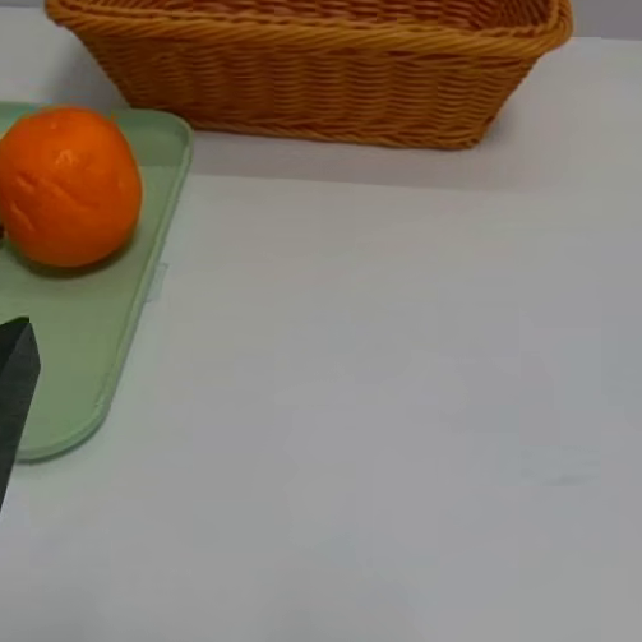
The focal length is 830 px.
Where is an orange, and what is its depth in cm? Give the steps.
Location: (67, 186)
Endpoints: (44, 110), (90, 263)
Apparent size = sqrt((90 - 44)**2 + (263 - 110)**2) = 160 px
Physical size ~ 7.4 cm
Distance from the camera = focal length * physical size / apparent size = 830 * 7.4 / 160 = 38.4 cm
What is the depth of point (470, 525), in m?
0.331
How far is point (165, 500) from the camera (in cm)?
33.8
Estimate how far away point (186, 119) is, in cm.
52.3
